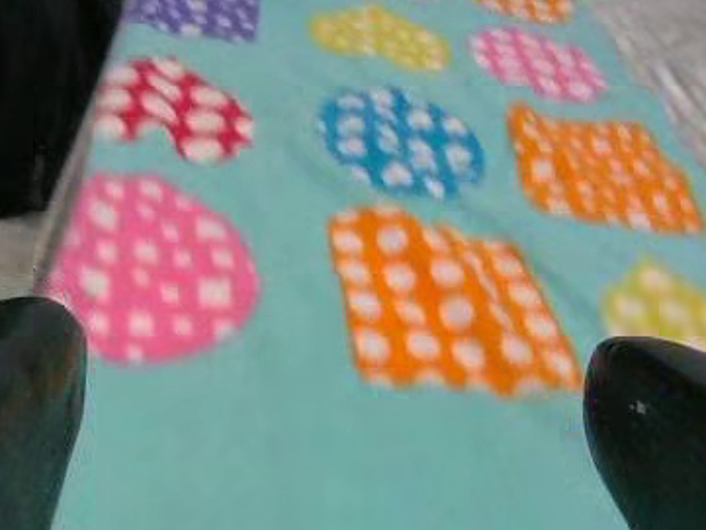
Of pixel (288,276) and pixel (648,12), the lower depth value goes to pixel (288,276).
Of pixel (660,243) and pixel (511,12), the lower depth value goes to pixel (660,243).
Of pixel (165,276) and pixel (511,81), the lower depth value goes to pixel (165,276).
